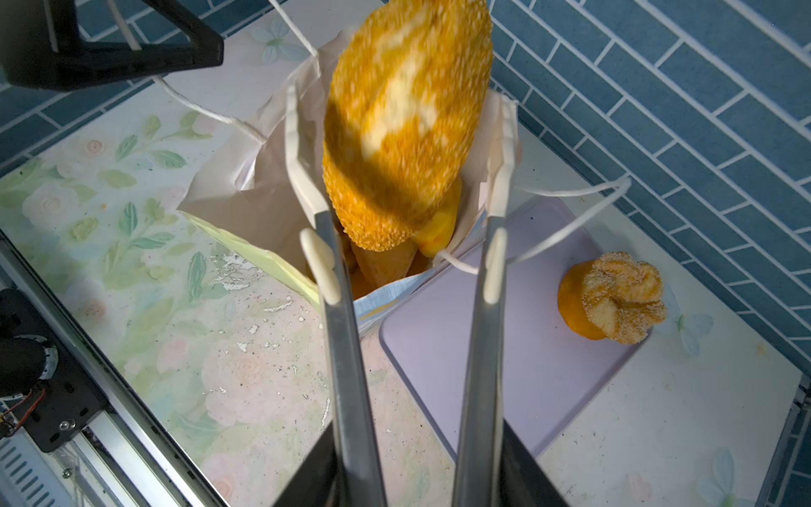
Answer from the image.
- Suppose the gripper doesn't move. Would the sugared twisted bun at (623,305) need to move left to come in line with it?
- yes
- What displacement of the sugared twisted bun at (623,305), in camera-frame left/right, up/down and forward/back, would make it coincide with the orange-yellow bread at (412,71)?
- left by 29.6 cm, up by 12.6 cm, back by 28.4 cm
